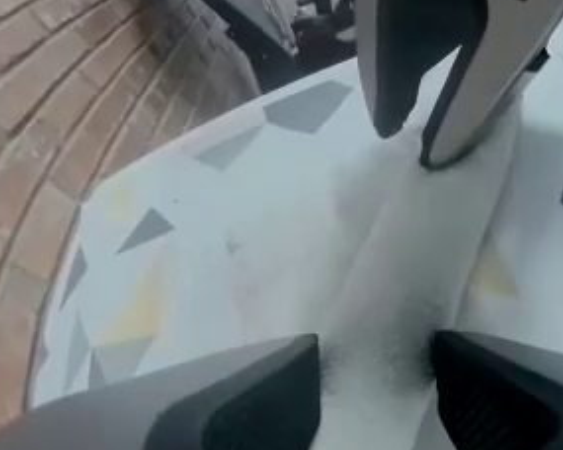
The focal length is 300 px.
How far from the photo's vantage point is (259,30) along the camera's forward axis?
62.6cm

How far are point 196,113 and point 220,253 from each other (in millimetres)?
594

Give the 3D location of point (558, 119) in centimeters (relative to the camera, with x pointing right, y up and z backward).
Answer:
(16.8, 6.5, -12.3)

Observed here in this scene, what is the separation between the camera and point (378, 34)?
122mm

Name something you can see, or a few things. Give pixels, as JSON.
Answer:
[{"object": "towel", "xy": [419, 220]}]

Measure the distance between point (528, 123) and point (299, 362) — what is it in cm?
18.5

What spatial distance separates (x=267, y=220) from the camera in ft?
0.674

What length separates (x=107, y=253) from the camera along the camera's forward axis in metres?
0.293

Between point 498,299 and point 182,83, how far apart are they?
762 millimetres

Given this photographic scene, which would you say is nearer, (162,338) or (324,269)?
(324,269)

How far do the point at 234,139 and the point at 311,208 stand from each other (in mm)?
131

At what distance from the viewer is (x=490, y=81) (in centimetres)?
8.3

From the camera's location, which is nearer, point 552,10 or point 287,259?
point 552,10

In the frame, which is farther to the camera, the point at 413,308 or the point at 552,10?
the point at 413,308

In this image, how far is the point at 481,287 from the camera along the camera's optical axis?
11.3cm

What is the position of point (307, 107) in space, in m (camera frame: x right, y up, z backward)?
(0.019, 0.103, -0.252)

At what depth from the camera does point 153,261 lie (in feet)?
0.812

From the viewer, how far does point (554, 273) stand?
96 mm
